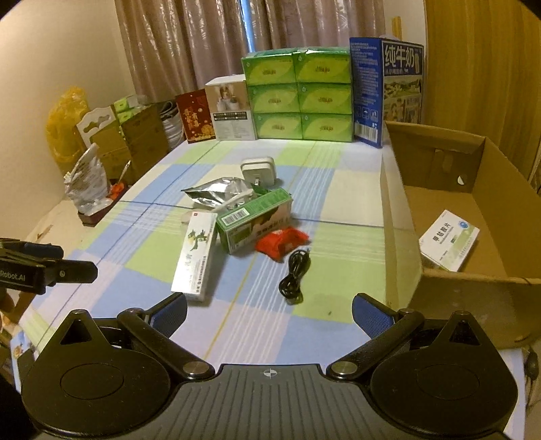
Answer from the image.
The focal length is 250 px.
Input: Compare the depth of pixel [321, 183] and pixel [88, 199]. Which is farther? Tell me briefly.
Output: The farther one is pixel [88, 199].
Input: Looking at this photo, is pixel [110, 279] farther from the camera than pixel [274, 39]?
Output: No.
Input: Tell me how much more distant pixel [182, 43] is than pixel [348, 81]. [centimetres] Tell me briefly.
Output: It's 76.3 cm farther away.
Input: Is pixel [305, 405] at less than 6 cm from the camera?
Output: Yes.
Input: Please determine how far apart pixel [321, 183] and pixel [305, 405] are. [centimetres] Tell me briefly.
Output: It's about 45.9 cm.
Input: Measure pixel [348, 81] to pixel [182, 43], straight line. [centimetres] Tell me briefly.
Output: They're about 140.3 cm apart.
